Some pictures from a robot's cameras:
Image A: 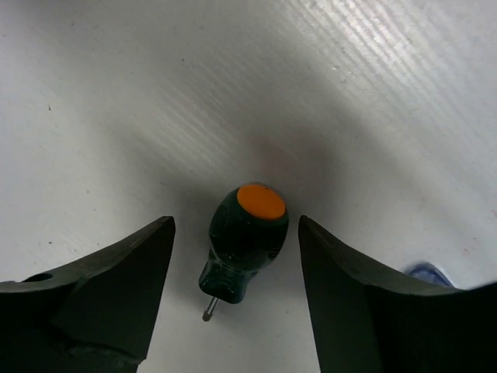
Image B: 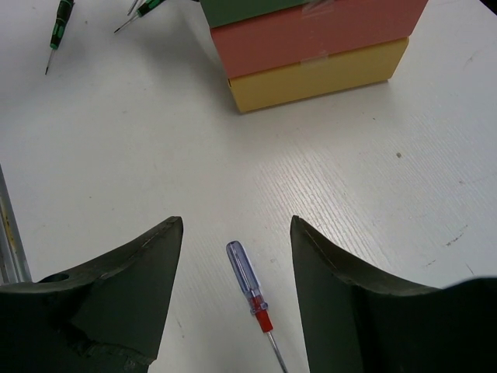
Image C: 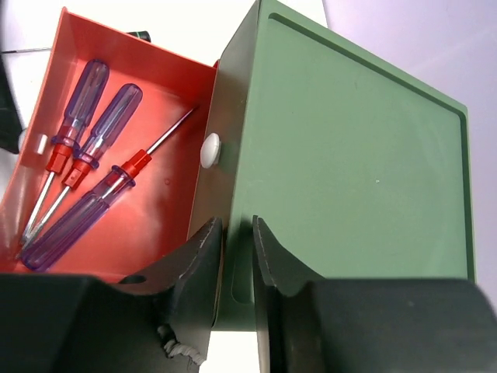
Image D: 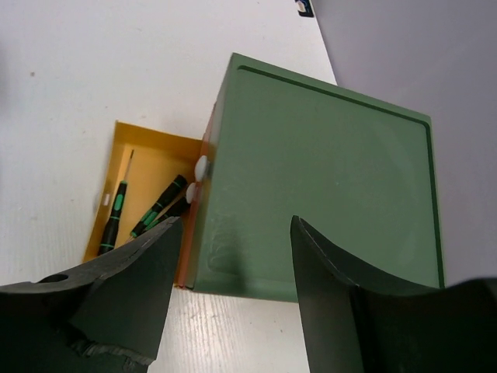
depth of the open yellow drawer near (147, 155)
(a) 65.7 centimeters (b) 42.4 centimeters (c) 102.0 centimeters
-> b
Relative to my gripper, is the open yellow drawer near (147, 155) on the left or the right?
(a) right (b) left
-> b
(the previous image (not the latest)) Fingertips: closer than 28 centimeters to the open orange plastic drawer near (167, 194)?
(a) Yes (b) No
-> a
